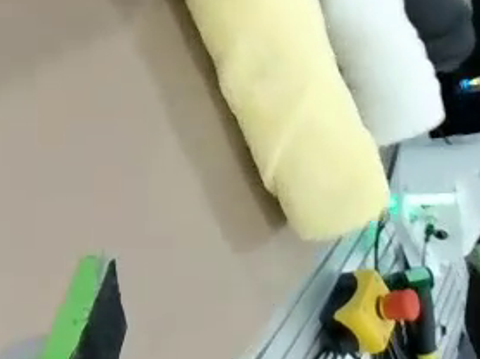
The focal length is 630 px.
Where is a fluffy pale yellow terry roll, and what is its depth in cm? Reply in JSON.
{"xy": [254, 6], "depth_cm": 38.5}
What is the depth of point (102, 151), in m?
0.333
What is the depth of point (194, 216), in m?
0.381
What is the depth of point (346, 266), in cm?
78.0
